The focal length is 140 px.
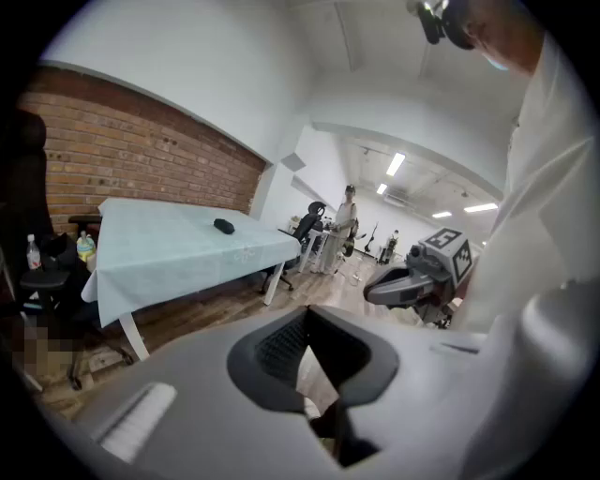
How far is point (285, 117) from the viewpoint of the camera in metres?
1.33

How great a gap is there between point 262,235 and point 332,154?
284.0cm

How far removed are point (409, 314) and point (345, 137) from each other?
3878 mm

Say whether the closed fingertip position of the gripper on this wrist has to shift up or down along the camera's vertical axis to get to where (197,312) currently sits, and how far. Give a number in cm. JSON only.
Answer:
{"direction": "down", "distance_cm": 53.8}

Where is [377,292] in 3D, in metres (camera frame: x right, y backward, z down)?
(0.117, -0.199, 0.086)

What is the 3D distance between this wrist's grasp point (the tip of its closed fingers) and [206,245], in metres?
0.56

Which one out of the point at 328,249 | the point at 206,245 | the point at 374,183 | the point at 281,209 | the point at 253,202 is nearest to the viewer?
the point at 206,245

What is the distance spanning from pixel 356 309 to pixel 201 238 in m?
1.90

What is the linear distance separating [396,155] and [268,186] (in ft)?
8.40

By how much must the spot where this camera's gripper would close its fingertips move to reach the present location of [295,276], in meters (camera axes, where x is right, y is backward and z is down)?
(-0.112, -1.953, 0.531)

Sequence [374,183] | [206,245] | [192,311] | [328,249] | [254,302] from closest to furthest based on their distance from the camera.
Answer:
[206,245]
[192,311]
[254,302]
[328,249]
[374,183]

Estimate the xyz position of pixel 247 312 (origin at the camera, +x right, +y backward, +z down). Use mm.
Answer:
(-479, -1104, 663)

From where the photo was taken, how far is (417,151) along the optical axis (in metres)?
1.08

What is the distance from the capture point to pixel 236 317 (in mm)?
1008

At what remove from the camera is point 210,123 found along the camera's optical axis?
0.75m

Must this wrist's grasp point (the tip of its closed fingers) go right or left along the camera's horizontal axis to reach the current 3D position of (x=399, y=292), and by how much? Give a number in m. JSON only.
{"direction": "right", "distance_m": 0.143}

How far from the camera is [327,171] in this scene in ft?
9.83

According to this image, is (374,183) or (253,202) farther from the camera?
(374,183)

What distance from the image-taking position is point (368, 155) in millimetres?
3215

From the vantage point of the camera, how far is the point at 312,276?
2.25 metres

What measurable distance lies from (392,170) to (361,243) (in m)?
3.06

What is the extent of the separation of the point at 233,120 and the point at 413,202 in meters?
6.02

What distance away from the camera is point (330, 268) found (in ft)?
8.33

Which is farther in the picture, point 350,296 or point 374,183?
point 374,183

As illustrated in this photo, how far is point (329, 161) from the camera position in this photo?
9.473 ft

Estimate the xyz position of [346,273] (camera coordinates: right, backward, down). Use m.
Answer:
(0.940, -2.921, 0.783)
